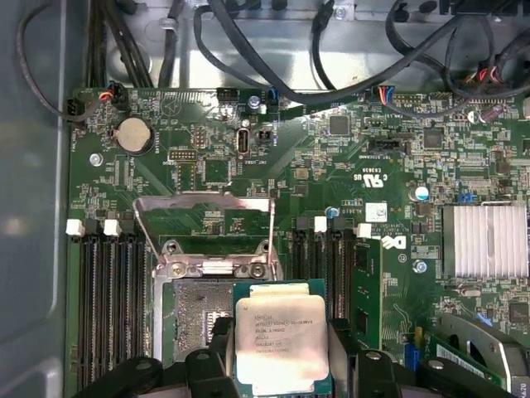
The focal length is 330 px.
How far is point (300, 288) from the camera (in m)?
0.159
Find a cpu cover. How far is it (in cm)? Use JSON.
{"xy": [204, 199], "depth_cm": 19.6}
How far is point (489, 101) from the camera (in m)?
0.201
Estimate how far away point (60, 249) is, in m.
0.189
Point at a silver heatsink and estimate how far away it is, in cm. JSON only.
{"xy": [484, 240], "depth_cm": 19.0}
